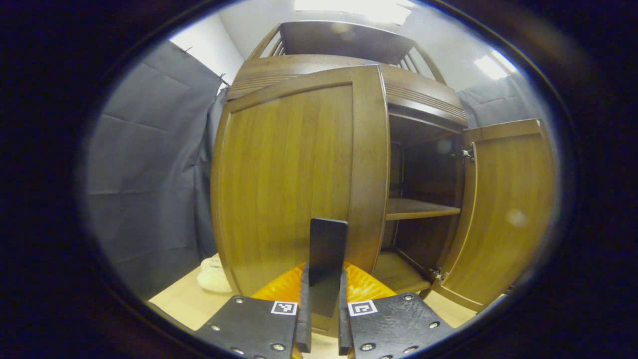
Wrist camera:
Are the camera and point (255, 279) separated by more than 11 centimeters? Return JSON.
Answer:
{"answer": true}
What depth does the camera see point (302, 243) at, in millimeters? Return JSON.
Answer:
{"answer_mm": 160}
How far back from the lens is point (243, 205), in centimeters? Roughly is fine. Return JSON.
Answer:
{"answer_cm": 19}
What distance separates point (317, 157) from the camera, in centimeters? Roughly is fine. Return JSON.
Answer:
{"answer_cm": 16}
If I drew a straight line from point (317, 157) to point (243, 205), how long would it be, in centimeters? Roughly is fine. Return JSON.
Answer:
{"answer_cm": 12}
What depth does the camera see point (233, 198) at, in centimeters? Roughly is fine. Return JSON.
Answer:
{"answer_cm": 20}
